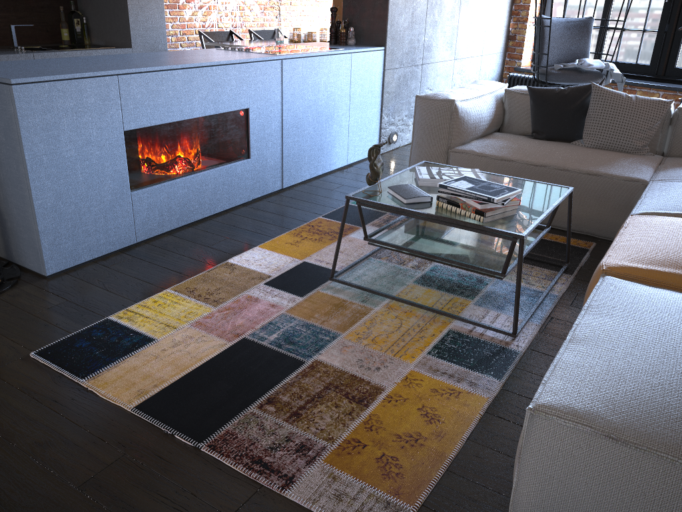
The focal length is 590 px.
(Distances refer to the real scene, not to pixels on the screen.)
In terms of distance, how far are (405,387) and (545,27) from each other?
13.4 ft

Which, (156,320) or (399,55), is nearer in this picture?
(156,320)

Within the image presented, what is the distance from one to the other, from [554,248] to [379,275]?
1022 mm

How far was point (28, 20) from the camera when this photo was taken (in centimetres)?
518

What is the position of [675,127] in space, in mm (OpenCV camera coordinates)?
(2009, -793, 3546)

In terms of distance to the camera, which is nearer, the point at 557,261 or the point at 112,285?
the point at 112,285

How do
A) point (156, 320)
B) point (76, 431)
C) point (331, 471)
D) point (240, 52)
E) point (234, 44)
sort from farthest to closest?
point (234, 44) > point (240, 52) > point (156, 320) > point (76, 431) > point (331, 471)

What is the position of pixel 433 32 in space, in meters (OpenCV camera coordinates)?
(0.81, -1.98, 5.16)

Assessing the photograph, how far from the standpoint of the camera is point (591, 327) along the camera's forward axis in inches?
64.0

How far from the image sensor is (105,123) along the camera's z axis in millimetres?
2634

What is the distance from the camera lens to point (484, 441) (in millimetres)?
1716

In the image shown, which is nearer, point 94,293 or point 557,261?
point 94,293

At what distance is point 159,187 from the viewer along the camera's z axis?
9.80 ft

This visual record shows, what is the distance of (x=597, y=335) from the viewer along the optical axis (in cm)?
158

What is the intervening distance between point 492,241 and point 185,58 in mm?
1910

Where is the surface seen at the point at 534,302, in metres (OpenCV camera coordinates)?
(0.82, 0.18, 2.52)

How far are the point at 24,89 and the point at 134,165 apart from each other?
2.07ft

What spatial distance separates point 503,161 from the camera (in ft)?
11.2

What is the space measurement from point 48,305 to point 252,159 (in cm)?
156

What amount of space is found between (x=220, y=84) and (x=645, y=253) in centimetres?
223

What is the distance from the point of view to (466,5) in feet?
18.4

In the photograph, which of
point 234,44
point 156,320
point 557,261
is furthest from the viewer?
point 234,44

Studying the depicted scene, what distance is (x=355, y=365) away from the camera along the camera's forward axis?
2037mm
